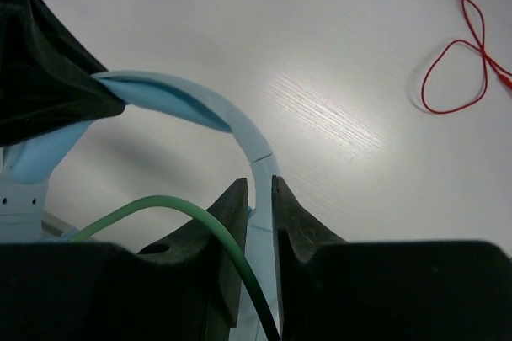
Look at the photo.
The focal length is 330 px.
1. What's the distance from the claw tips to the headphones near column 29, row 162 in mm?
Estimated at 159 millimetres.
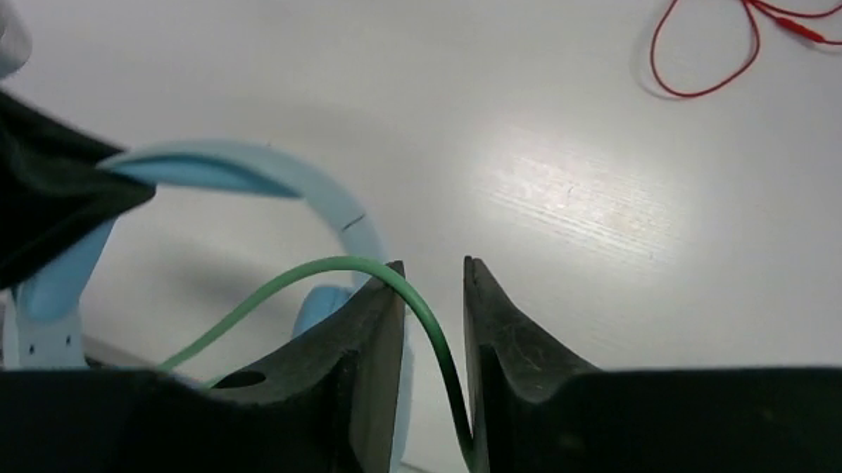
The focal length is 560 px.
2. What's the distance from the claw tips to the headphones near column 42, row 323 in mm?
Estimated at 226 millimetres.
